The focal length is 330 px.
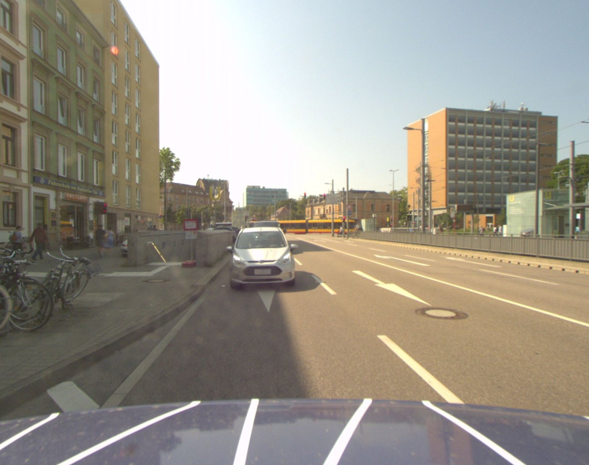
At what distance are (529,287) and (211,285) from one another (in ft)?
27.9

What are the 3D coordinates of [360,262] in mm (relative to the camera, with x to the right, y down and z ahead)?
(2705, 1286, 14754)

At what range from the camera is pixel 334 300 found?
760 cm

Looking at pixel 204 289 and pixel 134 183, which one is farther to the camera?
pixel 134 183

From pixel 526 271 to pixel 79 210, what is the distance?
27023mm

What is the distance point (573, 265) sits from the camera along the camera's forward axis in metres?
13.2

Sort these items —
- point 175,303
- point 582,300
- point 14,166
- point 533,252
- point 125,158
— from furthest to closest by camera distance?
point 125,158 → point 14,166 → point 533,252 → point 582,300 → point 175,303

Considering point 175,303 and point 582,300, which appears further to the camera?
point 582,300

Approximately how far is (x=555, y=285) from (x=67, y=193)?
2534 centimetres

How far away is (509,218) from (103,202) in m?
34.6

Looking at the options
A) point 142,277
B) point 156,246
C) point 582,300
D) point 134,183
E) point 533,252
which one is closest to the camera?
point 582,300

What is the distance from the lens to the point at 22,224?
16772 mm

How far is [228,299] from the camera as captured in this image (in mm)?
7866

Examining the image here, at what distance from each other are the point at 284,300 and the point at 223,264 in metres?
7.07

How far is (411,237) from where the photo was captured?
86.0 feet

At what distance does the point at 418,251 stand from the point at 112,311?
66.8 ft

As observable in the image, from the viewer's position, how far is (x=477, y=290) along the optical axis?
8776 millimetres

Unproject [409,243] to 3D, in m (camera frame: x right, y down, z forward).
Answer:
(8.79, 0.84, 27.69)

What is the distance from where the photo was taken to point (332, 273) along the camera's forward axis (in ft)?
38.0

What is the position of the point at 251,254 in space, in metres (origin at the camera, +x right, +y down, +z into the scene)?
(-1.20, 0.57, 8.70)

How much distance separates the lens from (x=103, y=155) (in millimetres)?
25967

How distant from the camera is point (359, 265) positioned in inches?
540

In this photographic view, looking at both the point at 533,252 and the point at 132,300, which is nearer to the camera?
the point at 132,300
